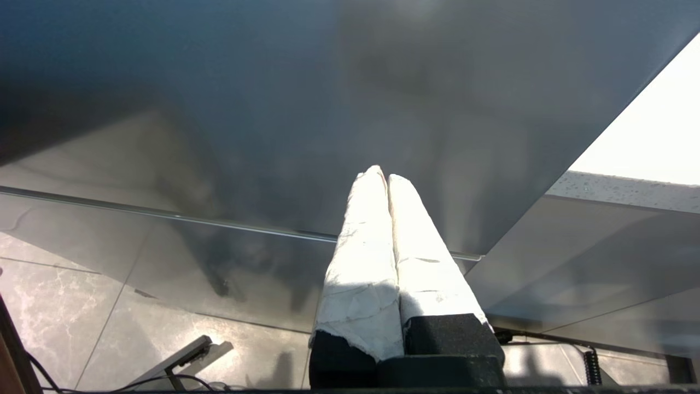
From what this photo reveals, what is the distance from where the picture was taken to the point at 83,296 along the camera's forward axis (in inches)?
40.05

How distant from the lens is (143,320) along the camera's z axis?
3.248 feet

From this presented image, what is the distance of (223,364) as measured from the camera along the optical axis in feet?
3.070

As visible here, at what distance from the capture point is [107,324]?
983mm

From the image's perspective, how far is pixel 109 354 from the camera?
0.948 m

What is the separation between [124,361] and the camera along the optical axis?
3.089ft

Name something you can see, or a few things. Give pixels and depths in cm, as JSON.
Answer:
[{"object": "tiled floor", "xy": [71, 317], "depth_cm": 99.5}]

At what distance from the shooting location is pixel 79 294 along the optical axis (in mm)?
1020

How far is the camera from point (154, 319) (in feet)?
3.255

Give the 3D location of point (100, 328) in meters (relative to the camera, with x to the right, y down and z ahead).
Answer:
(-0.697, 0.351, 0.979)
